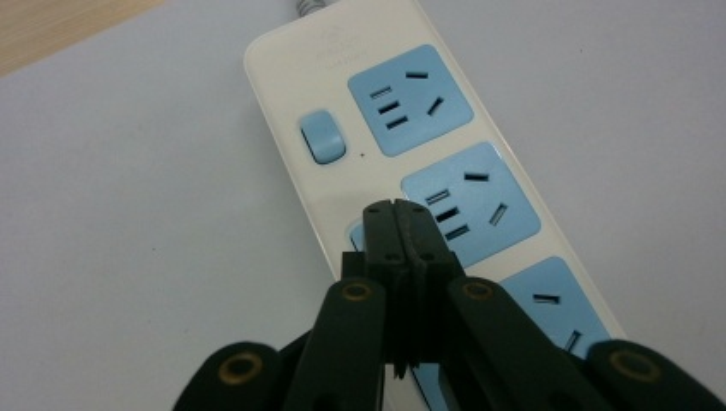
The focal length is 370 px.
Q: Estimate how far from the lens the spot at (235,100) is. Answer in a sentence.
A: It's roughly 6.6 inches from the lens.
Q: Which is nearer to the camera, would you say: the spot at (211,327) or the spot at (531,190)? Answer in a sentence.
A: It's the spot at (531,190).
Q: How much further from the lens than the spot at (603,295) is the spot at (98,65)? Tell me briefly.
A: 1.5 inches.
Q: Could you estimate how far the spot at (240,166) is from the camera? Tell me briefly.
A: Close to 6.2 inches.
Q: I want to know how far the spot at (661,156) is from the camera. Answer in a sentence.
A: The depth is 5.9 inches.
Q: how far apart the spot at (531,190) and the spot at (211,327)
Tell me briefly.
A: roughly 4.9 inches
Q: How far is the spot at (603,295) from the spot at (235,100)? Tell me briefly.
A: 6.7 inches or so.
